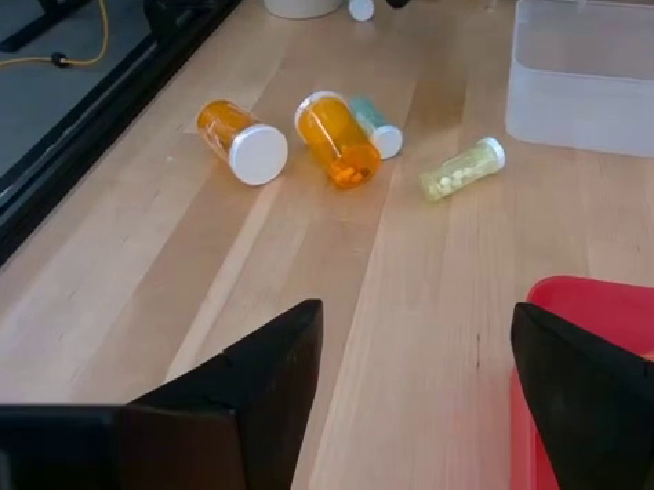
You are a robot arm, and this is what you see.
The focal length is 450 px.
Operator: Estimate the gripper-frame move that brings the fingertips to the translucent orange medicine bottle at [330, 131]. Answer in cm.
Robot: 4.7 cm left, 2.2 cm up, 24.3 cm forward.
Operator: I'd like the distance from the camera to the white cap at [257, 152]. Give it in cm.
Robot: 32.5 cm.
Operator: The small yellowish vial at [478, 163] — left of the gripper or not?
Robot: No.
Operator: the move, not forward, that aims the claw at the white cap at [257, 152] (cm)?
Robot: 10.0 cm left, 0.9 cm up.
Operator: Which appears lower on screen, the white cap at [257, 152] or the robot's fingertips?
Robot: The robot's fingertips.
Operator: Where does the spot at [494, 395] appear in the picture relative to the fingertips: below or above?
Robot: Below.
